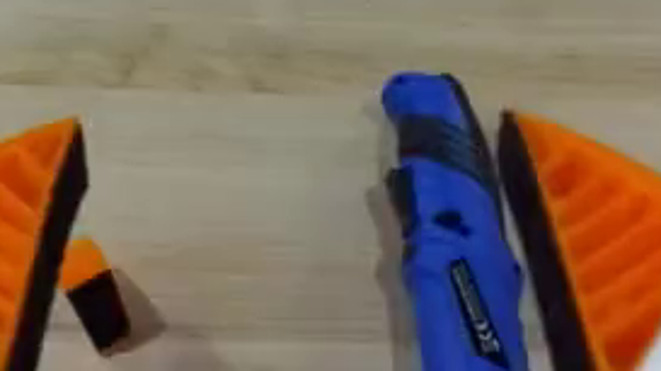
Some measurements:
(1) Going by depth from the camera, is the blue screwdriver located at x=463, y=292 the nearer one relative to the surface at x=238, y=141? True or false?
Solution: True.
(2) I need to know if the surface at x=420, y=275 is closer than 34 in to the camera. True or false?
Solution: True.
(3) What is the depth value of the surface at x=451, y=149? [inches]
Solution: 17.2 in or so.
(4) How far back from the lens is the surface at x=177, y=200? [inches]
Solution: Its depth is about 17.9 in.
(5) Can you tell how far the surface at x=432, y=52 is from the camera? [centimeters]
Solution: Around 50.6 cm.
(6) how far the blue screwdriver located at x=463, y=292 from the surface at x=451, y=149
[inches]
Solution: Just about 2.9 in.
